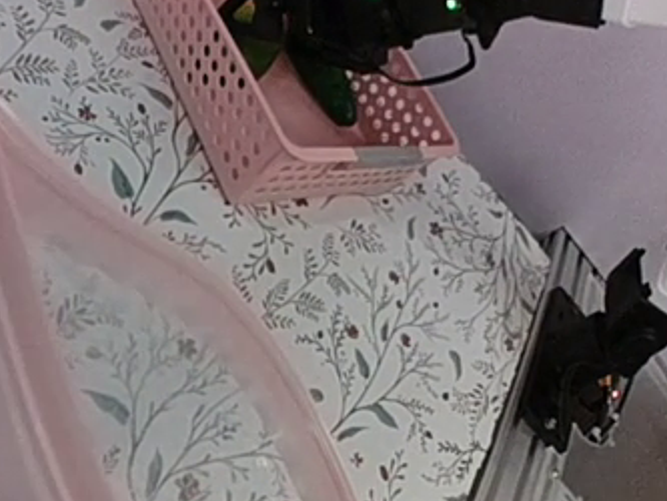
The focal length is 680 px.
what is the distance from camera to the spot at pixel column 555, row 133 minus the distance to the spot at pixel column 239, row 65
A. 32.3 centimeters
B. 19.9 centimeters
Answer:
A
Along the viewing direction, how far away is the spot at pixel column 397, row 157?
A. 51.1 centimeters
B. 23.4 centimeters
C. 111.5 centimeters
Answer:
A
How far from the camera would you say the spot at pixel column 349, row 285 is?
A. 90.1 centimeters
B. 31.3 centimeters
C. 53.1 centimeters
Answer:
C
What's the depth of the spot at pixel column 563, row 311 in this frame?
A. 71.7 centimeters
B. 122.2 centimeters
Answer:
A
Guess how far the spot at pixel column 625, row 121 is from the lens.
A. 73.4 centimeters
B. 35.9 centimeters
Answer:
A
